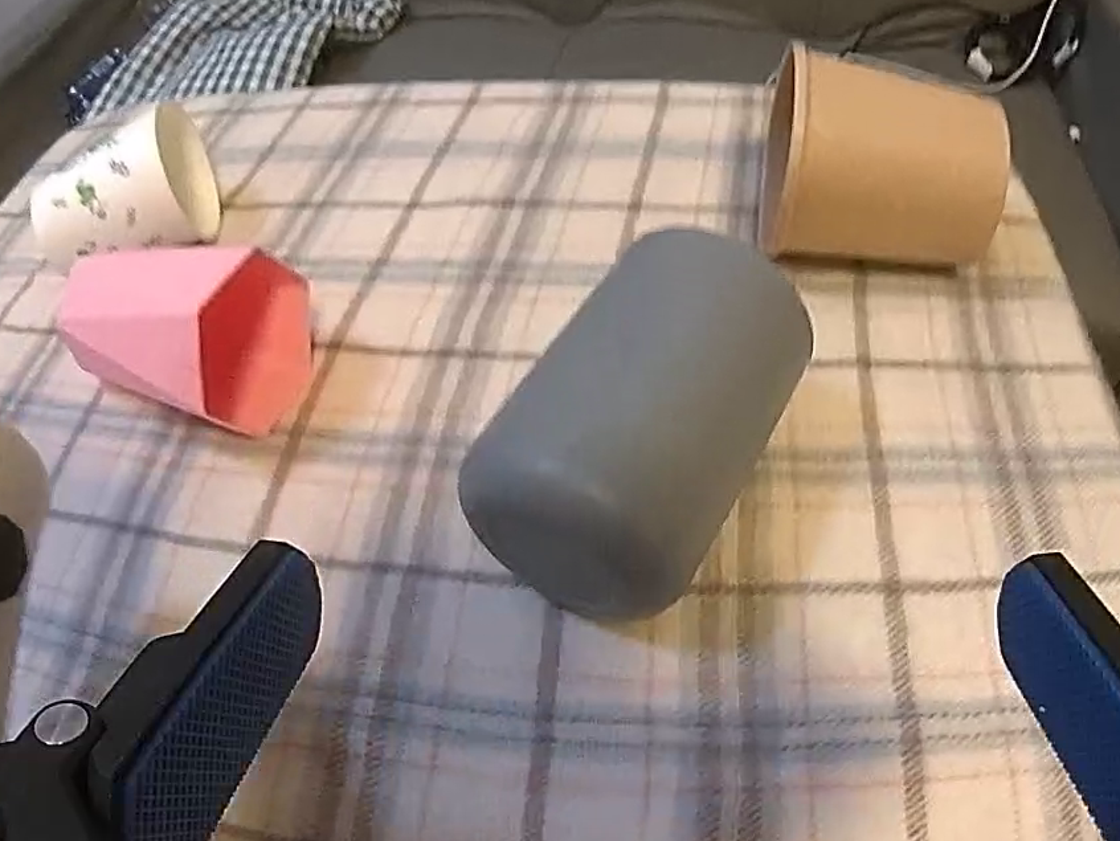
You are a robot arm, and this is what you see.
What's the distance between the brown paper cup near [879, 164] and the grey cup near [608, 469] (cm)? Use a full sentence.
From the brown paper cup near [879, 164] to the grey cup near [608, 469] it is 16.2 cm.
Okay, and how long is the grey cup near [608, 469] (cm)? Use a full sentence.
Judging from the image, the grey cup near [608, 469] is about 11.8 cm long.
How wide does the hand have to open to take the grey cup near [608, 469] (cm)? Use a full sentence.
In reality, the grey cup near [608, 469] is 6.5 cm wide.
